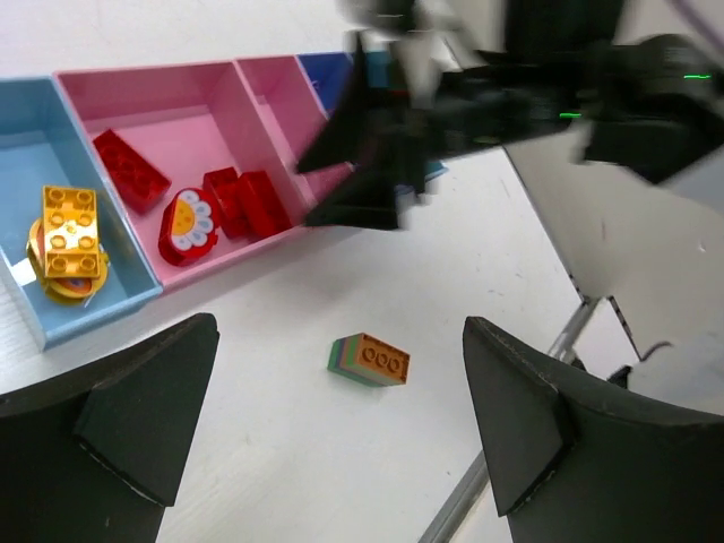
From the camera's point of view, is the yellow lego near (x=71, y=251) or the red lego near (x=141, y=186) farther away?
red lego
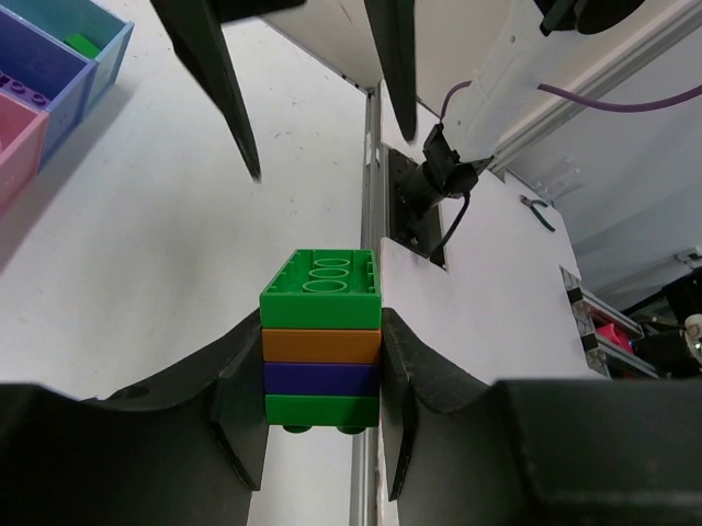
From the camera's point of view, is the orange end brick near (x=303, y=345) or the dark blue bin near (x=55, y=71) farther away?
dark blue bin
